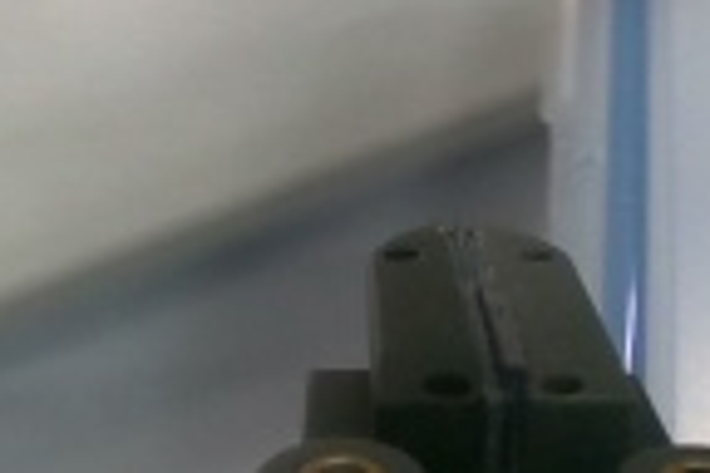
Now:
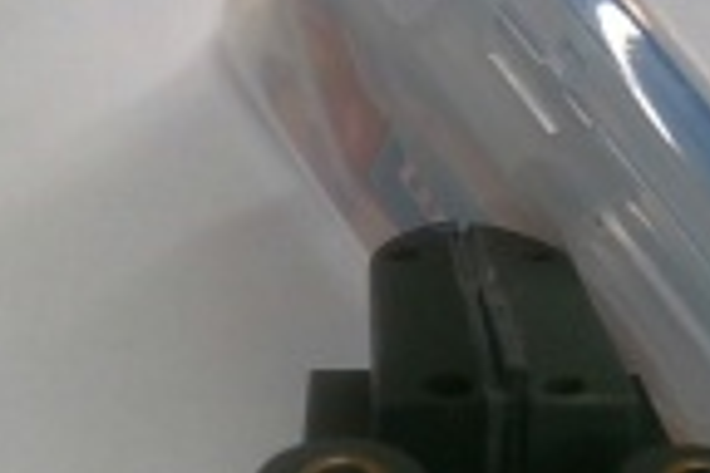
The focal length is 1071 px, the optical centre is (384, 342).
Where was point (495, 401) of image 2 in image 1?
on the gripper
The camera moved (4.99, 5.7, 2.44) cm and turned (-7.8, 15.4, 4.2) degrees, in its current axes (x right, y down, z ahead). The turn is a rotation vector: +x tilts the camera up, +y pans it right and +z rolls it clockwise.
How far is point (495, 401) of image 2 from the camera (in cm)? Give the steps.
In image 1: it moves with the camera, so can't triangulate
Estimated depth ≈ 8.3 cm
